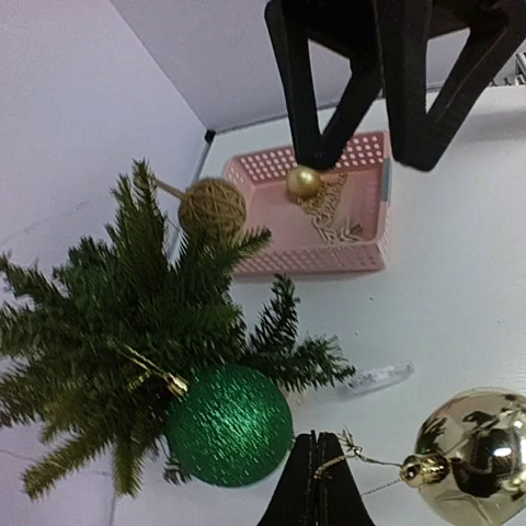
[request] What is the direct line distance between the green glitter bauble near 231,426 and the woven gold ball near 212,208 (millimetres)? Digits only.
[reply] 156
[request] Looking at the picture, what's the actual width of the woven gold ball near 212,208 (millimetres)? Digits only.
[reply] 52
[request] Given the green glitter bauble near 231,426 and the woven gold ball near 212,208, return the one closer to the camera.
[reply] green glitter bauble
